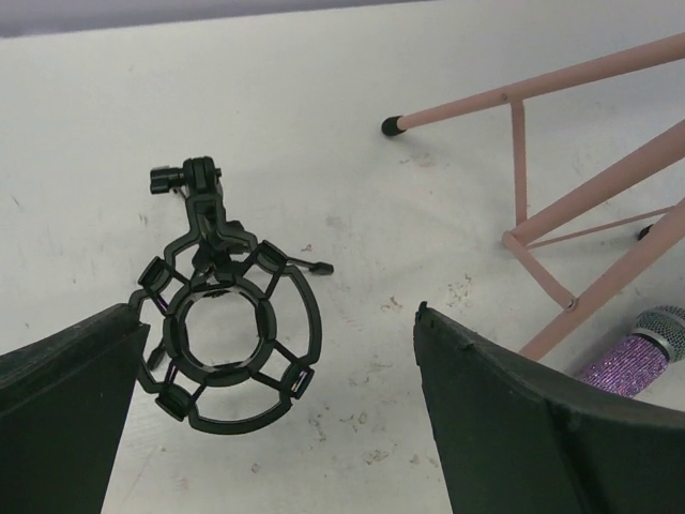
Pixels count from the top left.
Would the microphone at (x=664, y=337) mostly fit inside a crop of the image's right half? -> yes
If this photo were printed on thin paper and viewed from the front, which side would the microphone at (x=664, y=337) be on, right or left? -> right
